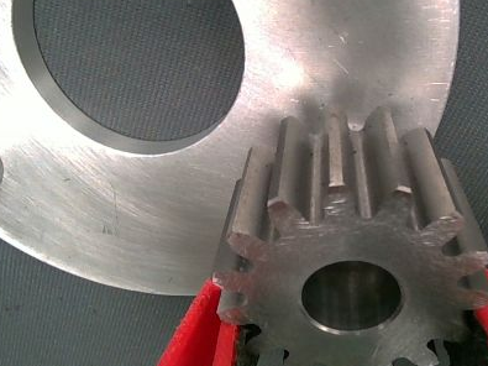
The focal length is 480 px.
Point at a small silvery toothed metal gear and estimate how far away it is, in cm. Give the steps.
Pixel: (355, 257)
Edge pixels: (217, 259), (481, 235)
Size in pixels = sqrt((481 - 217)**2 + (259 - 235)**2) = 265 px
Physical size ~ 3.9 cm
Depth = focal length * physical size / size in pixels = 480 * 3.9 / 265 = 7.1 cm
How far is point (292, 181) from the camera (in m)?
0.071
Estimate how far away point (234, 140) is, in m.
0.107
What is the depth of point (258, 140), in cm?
10.6
